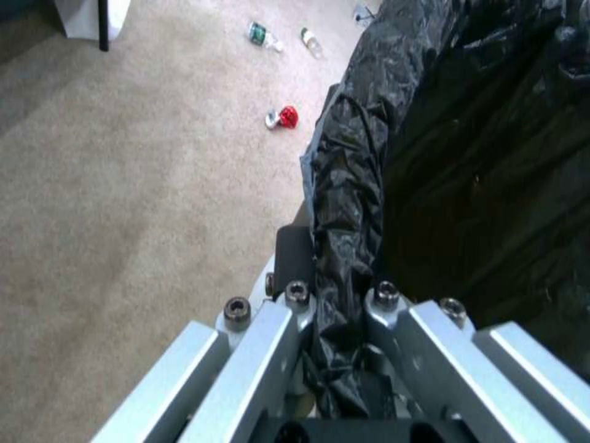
**Point (231, 267) is how far from the camera in centimetres?**
69cm.

**Point (117, 129) is how far from the camera in centimetres?**
76cm.

**Point (281, 187) is how far from the camera in centimetres?**
91cm.

**Point (80, 400) is how far from the camera in centimetres?**
46cm.

**Point (104, 229) is how far from the camera in centimetres?**
61cm.

